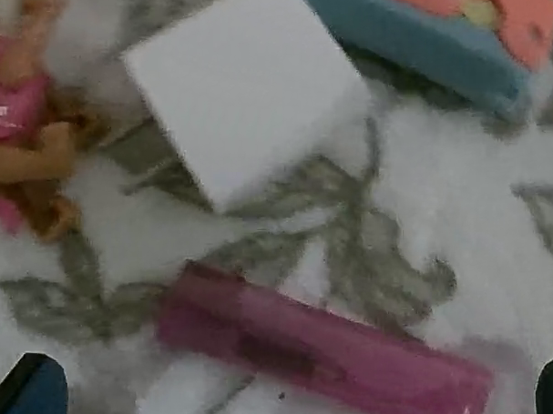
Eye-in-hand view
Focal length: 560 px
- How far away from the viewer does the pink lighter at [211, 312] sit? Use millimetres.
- 121 mm.
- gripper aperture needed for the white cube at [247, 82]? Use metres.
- 0.041 m.
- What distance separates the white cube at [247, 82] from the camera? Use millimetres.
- 116 mm.
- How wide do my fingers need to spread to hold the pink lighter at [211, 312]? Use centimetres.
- 1.8 cm.
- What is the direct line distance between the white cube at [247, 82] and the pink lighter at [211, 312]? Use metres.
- 0.051 m.
